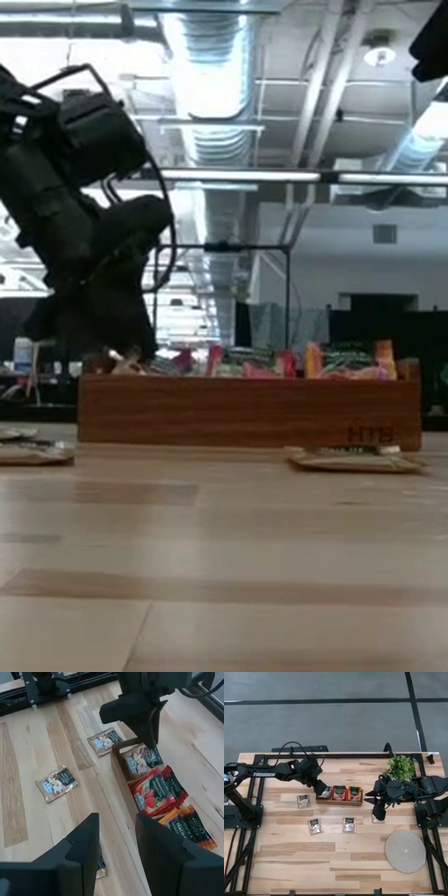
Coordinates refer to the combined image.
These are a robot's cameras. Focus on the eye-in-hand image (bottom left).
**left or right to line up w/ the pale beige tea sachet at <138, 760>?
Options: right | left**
right

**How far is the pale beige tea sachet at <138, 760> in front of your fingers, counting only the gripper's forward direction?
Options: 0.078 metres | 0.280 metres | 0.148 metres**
0.280 metres

